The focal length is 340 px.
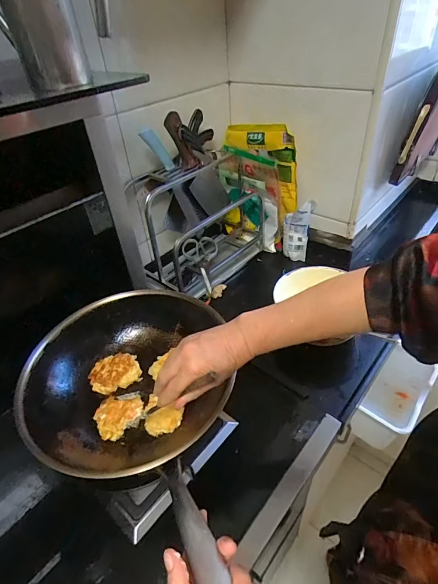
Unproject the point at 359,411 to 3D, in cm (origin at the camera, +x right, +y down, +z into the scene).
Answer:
(26.3, 22.4, 63.7)

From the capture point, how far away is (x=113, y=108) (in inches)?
27.45

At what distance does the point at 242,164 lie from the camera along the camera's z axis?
88.8 centimetres

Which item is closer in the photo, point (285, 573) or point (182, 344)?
point (182, 344)

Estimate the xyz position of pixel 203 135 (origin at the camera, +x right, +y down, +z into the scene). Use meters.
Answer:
(-0.040, -0.405, 0.880)

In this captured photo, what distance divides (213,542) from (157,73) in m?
1.35

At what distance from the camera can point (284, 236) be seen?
91.5cm

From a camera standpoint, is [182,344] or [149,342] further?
[149,342]

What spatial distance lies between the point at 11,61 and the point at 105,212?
27.4 cm

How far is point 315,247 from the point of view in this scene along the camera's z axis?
3.026ft

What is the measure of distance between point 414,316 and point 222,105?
84.6cm

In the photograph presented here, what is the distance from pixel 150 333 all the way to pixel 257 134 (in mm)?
569

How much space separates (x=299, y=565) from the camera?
1034 millimetres

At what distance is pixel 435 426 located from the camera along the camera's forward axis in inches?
11.38

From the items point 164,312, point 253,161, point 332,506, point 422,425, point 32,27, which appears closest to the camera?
point 422,425

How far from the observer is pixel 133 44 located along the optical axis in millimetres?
1088

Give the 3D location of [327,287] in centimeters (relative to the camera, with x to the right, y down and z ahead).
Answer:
(12.8, -0.5, 40.0)

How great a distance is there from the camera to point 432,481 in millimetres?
259

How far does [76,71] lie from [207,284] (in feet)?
1.58

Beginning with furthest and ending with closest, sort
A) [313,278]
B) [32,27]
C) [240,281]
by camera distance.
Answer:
[240,281]
[313,278]
[32,27]

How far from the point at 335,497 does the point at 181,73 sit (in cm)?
155.5

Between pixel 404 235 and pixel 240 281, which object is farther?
pixel 404 235

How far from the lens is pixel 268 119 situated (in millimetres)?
929
